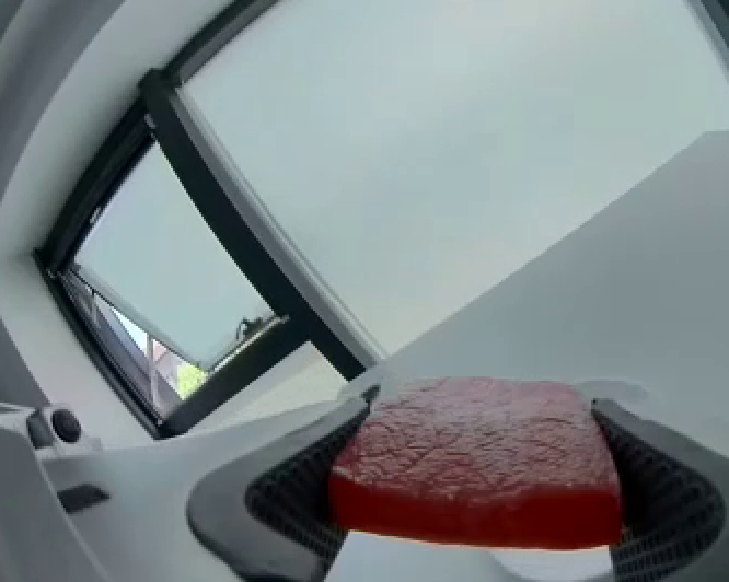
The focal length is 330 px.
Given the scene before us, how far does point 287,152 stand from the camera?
0.913m

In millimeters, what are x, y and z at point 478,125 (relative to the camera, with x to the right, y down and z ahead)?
(288, -445, 775)

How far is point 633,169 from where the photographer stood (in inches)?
27.62

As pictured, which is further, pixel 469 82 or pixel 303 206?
pixel 303 206

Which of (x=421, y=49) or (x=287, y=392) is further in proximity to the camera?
(x=287, y=392)

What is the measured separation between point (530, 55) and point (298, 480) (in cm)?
100.7

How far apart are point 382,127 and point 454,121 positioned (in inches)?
7.85

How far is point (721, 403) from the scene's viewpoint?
0.145 metres

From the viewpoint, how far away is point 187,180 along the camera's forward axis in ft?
3.030

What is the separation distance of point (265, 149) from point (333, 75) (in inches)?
11.24

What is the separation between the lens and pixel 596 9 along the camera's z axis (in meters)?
0.568

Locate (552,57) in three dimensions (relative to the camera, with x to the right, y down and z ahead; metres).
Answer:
(0.483, -0.643, 0.658)

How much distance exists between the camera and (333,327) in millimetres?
973

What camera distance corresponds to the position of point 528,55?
675 mm

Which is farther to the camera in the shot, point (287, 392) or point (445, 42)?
point (287, 392)

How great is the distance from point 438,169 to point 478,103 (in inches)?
8.42

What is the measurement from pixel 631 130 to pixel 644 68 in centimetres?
20.7

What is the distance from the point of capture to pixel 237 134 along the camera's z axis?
3.037 feet

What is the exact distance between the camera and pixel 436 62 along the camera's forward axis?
743 mm

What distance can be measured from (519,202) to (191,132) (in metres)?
0.962

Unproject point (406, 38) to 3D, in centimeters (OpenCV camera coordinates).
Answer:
(7.3, -67.8, 73.8)
